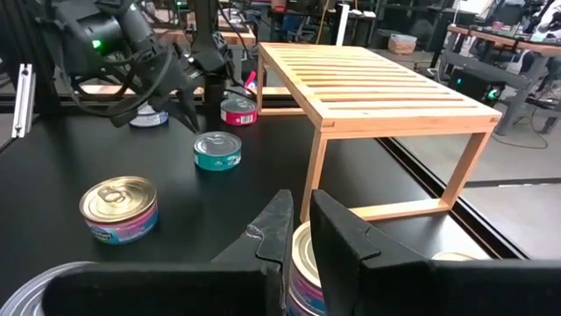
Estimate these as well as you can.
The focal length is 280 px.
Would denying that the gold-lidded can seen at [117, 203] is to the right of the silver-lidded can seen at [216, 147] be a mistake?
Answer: No.
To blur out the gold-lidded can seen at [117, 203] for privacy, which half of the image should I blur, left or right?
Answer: Left.
